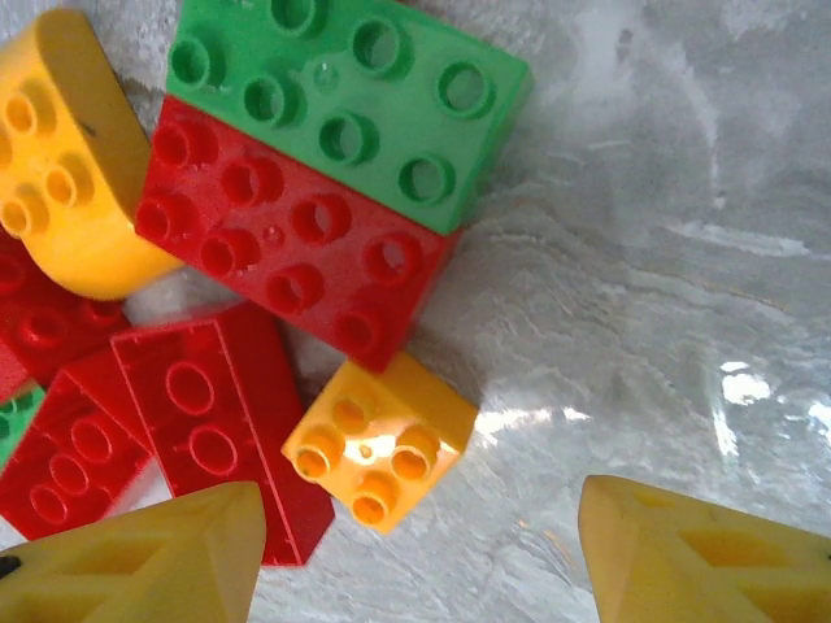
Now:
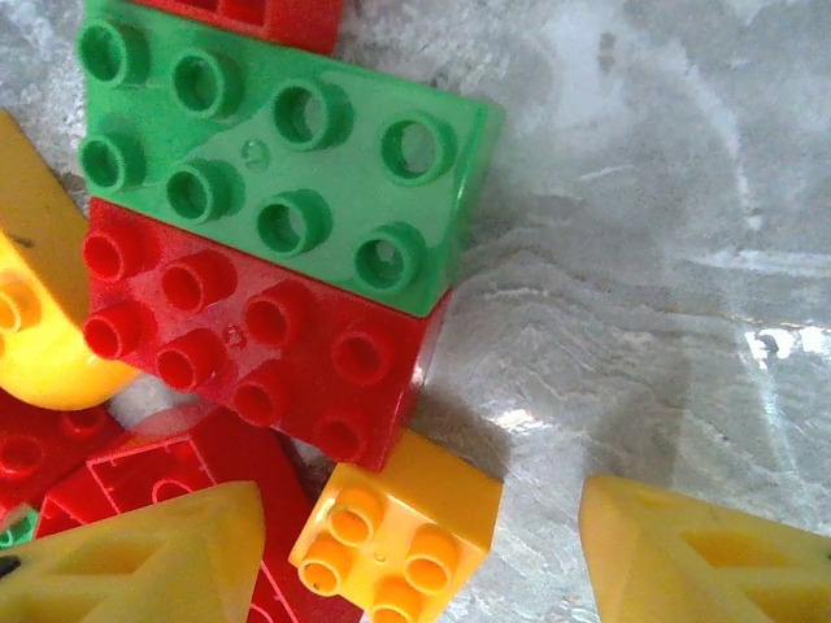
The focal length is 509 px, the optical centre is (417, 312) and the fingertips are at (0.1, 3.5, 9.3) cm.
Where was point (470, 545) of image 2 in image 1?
[448, 448]
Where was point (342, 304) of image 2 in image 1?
[376, 215]
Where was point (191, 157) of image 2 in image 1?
[271, 69]
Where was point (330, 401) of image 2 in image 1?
[352, 299]
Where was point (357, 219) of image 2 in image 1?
[405, 141]
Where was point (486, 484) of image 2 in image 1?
[465, 406]
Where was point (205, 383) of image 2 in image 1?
[239, 274]
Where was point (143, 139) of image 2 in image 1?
[228, 47]
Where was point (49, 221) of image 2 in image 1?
[110, 116]
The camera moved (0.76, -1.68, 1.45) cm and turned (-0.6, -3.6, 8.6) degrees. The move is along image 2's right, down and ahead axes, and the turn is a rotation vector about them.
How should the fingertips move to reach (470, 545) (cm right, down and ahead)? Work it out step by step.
Same point in image 1: (448, 448)
Lens distortion: small
Corrected for the turn = (448, 448) rotated by (0.6, 3.6, -8.6) degrees = (500, 435)
Shift in y = 435 - 545 = -110 px
Pixels from centre = 435 - 312 = 123 px
Depth = (focal length · move down - pixels from centre · move ahead) / shift = (509 · (-1.68) - 123 · 1.45) / (-110) = (-855.12 - 178.35) / (-110) = -1033.47 / (-110) = 9.4 cm
Right of the camera = (x - centre x) · depth / focal length = (470 - 417) · 9.4 / 509 = 1.0 cm
Down from the camera = (y - centre y) · depth / focal length = (545 - 312) · 9.4 / 509 = 4.3 cm
Offset = (right, down, depth) - fingertips = (1.0, 4.3, 9.4) - (0.1, 3.5, 9.3) = (0.9, 0.8, 0.1) cm
Between the fingers? yes
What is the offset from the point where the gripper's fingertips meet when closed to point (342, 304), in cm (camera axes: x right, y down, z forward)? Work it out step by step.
Same point in image 1: (376, 215)
Lens distortion: small
Corrected for the turn = (376, 215) rotated by (0.6, 3.6, -8.6) degrees = (394, 215)
Shift in y = 215 - 304 = -89 px
Pixels from centre = 215 - 312 = -97 px
Depth = (focal length · move down - pixels from centre · move ahead) / shift = (509 · (-1.68) - (-97) · 1.45) / (-89) = (-855.12 - (-140.65)) / (-89) = -714.47 / (-89) = 8.0 cm
Right of the camera = (x - centre x) · depth / focal length = (342 - 417) · 8.0 / 509 = -1.2 cm
Down from the camera = (y - centre y) · depth / focal length = (304 - 312) · 8.0 / 509 = -0.1 cm
Offset = (right, down, depth) - fingertips = (-1.2, -0.1, 8.0) - (0.1, 3.5, 9.3) = (-1.3, -3.6, -1.3) cm
Between the fingers? no
